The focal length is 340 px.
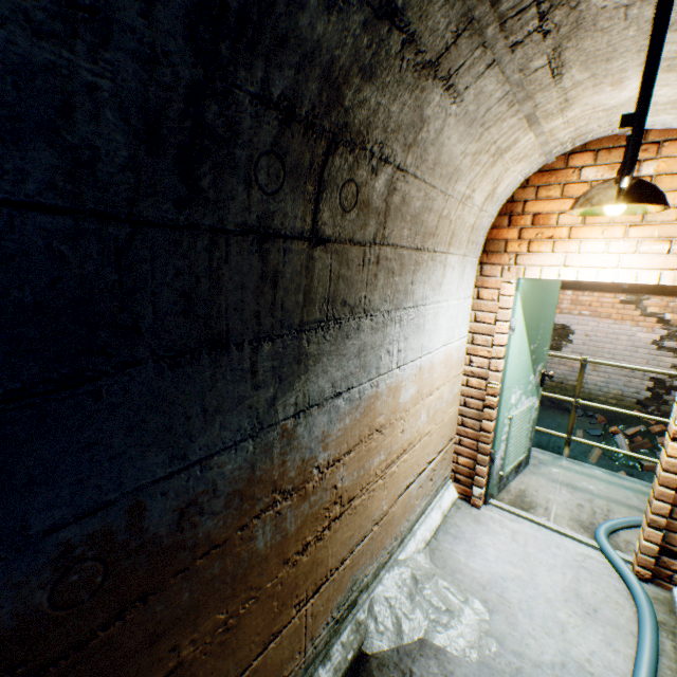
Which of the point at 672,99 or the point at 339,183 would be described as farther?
the point at 672,99

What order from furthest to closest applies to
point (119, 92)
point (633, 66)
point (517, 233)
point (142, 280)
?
point (517, 233) → point (633, 66) → point (142, 280) → point (119, 92)

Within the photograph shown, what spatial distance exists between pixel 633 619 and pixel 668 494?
836mm

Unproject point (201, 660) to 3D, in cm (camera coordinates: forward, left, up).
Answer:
(114, 46, -108)

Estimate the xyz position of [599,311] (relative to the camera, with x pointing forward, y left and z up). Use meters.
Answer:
(6.19, -4.77, 0.49)

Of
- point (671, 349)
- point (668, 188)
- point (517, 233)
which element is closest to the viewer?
point (668, 188)

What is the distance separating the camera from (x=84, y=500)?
0.78 metres

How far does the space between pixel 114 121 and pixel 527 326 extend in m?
3.20

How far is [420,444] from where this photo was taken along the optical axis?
249 centimetres

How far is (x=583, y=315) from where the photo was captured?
634cm

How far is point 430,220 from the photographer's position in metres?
1.88

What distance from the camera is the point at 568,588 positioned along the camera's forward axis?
239 cm

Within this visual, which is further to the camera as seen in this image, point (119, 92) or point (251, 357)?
point (251, 357)

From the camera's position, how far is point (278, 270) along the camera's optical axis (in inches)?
44.0

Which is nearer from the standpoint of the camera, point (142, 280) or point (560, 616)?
point (142, 280)

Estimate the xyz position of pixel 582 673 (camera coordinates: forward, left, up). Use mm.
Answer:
(1890, -1361, -1869)

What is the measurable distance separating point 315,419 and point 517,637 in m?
2.00

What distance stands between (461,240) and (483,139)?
73cm

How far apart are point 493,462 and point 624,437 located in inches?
182

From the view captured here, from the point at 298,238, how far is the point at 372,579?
219 centimetres

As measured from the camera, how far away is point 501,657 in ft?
6.40

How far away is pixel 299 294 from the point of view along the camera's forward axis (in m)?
1.22

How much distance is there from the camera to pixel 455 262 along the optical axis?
242cm
